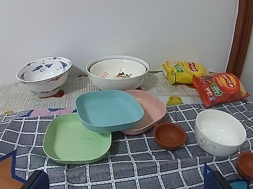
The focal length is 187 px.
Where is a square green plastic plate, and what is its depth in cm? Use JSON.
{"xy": [75, 139], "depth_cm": 40.2}
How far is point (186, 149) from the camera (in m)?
0.392
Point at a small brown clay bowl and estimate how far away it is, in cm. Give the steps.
Pixel: (169, 135)
Endpoints: (153, 136), (186, 136)
Size in the image = 186 - 153 = 33 px
Physical size ≈ 7.2 cm
Distance from the camera = focal length * physical size / size in the image = 187 * 7.2 / 33 = 40.8 cm
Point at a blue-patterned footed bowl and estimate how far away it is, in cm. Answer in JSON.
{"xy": [43, 74], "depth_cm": 59.5}
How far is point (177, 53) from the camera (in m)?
0.690
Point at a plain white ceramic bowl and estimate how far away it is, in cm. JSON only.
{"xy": [219, 132], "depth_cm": 40.2}
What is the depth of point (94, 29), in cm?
58.1
